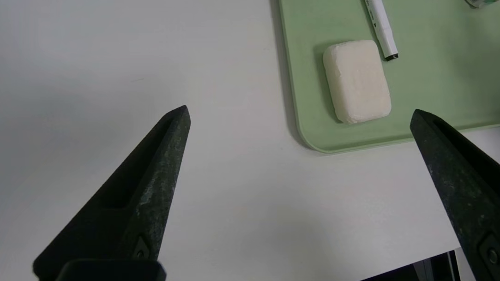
Query: So how far away from us is the soap bar at (358, 84) in this picture? A rough figure will do.
Result: The camera is separated from the soap bar at (358, 84) by 12 inches.
Query: Before the grasp: does the soap bar at (358, 84) fit within a 2 inches grip aperture?
Result: no
Query: So how far is the tray at (462, 75) from the soap bar at (358, 84)? A rough figure will do.
Result: The estimated distance from the soap bar at (358, 84) to the tray at (462, 75) is 7 inches.
